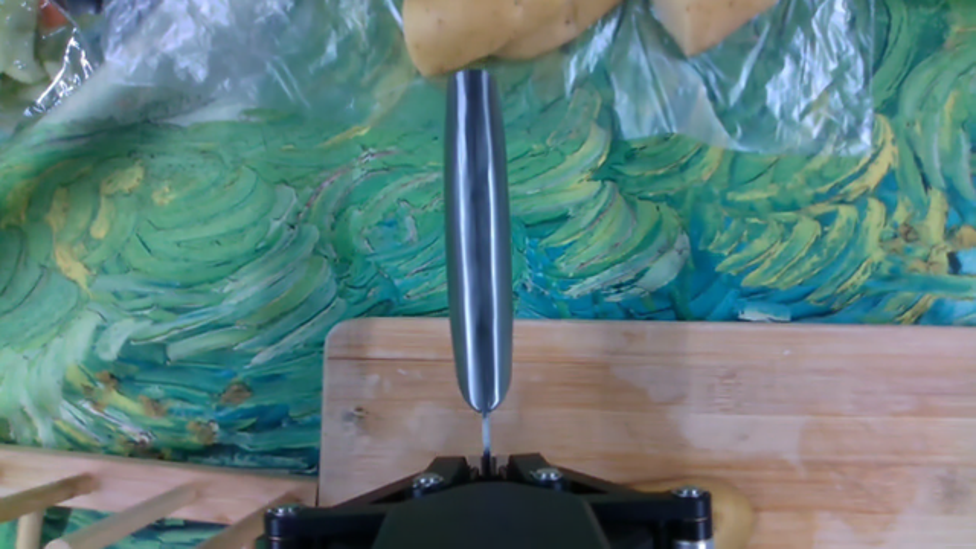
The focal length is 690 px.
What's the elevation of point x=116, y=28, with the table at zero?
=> It's 3.6 cm up.
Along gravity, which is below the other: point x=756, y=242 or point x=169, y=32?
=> It's point x=756, y=242.
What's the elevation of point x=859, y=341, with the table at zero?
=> It's 1.6 cm up.
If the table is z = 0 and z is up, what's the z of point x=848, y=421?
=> Its height is 1.6 cm.
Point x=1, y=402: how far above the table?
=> It's 0.0 cm up.
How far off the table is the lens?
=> The camera is at 31.3 cm.
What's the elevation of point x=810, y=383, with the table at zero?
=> It's 1.6 cm up.
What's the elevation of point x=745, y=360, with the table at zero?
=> It's 1.6 cm up.
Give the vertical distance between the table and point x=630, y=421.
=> Its height is 1.5 cm.
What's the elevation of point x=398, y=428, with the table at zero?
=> Its height is 1.5 cm.
